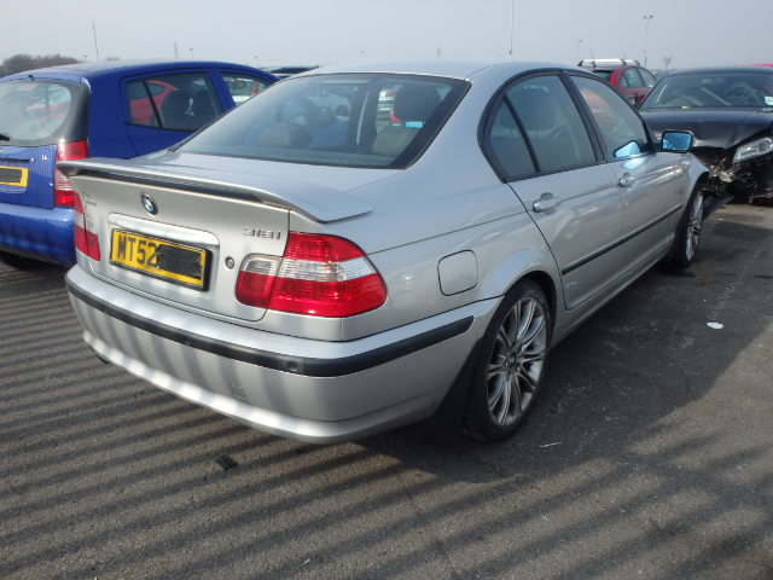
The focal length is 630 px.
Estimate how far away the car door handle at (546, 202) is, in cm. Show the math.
Endpoints: (533, 202), (560, 202)
Actual size ~ 10.0 cm
Size in the image = 560 - 533 = 27 px
Distance = focal length * actual size / size in the image = 630 * 10.0 / 27 = 233.3 cm
